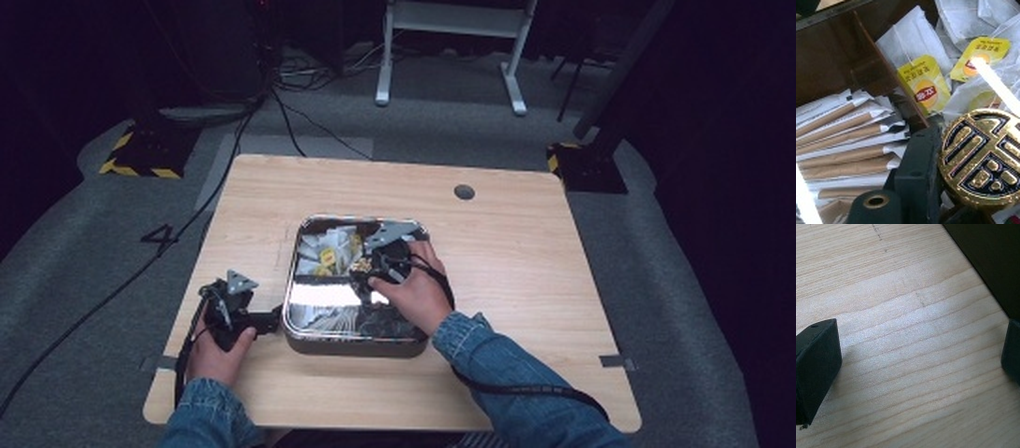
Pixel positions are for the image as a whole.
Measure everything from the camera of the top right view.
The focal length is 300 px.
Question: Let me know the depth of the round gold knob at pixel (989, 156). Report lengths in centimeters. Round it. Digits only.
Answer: 9

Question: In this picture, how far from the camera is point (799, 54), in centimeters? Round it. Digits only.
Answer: 18

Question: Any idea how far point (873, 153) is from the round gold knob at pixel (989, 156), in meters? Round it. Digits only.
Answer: 0.07

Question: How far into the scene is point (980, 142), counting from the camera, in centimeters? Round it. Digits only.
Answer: 9

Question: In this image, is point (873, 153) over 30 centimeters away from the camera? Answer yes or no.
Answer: no

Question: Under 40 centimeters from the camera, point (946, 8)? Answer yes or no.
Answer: yes

